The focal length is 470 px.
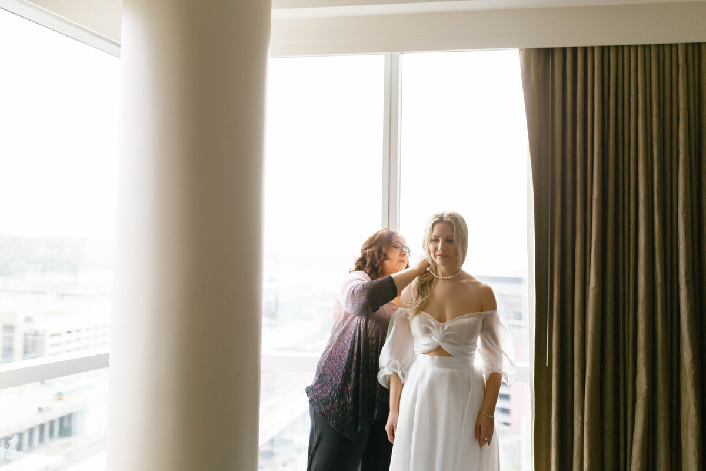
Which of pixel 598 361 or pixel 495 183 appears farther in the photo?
pixel 495 183

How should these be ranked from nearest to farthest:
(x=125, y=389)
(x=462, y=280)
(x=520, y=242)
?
(x=125, y=389) → (x=462, y=280) → (x=520, y=242)

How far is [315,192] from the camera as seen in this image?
9.23 feet

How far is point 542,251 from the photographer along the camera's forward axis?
7.69 feet

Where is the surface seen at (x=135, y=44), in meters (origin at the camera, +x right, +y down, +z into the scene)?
(-0.75, -0.66, 1.61)

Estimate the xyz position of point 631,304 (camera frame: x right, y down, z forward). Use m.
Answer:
(1.32, 0.33, 2.22)

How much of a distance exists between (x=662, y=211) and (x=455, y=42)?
1.32m

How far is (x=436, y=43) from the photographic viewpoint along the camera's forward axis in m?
2.49

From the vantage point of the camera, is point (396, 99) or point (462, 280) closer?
point (462, 280)

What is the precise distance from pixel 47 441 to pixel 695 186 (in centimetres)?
332

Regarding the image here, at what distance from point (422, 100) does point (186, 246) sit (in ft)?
5.52

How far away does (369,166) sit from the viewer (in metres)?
2.74

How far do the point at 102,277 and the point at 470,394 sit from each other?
197cm

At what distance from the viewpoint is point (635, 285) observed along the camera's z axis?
2.24 metres

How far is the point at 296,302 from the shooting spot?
2.80m

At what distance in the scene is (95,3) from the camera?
7.33 ft

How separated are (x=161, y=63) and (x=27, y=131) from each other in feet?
3.22

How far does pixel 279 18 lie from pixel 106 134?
3.72 ft

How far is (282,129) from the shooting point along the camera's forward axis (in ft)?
9.33

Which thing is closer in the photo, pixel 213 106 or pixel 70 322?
pixel 213 106

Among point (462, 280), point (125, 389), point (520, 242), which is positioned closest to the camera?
point (125, 389)

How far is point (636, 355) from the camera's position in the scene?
7.24 ft

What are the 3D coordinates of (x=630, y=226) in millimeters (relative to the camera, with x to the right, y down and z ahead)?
(1328, -41, 2244)
